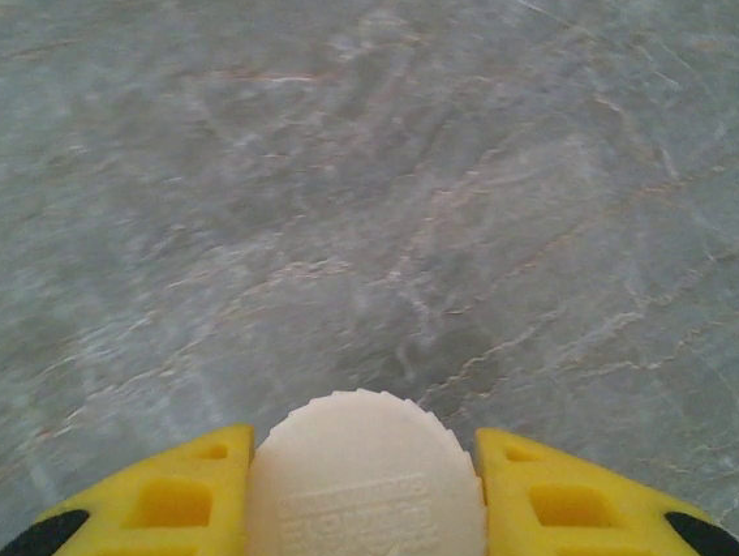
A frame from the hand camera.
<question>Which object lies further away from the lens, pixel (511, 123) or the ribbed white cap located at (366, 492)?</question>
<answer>pixel (511, 123)</answer>
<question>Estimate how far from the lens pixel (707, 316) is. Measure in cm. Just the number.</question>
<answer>15.7</answer>
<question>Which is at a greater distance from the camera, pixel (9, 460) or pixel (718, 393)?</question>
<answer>pixel (9, 460)</answer>
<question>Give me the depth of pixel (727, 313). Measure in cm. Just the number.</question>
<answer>15.6</answer>
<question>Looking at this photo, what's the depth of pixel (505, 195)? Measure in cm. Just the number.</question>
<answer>16.4</answer>
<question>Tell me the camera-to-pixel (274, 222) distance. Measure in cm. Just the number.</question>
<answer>17.3</answer>
